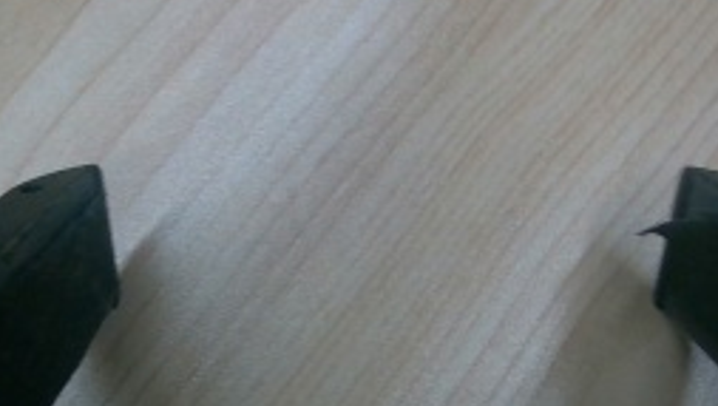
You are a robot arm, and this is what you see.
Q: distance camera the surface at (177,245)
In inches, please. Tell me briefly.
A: In this image, the depth of the surface at (177,245) is roughly 3.9in.
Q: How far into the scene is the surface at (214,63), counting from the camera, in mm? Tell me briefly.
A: The depth of the surface at (214,63) is 112mm.
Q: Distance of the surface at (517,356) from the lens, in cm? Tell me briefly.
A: Seen from the camera, the surface at (517,356) lies at a depth of 9.5cm.
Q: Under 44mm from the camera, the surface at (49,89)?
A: no
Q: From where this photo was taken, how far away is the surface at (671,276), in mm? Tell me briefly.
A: Along the camera's viewing axis, the surface at (671,276) is 92mm out.
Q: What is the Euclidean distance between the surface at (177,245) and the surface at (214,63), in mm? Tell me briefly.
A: Taking depth into account, the surface at (177,245) and the surface at (214,63) are 35mm apart.
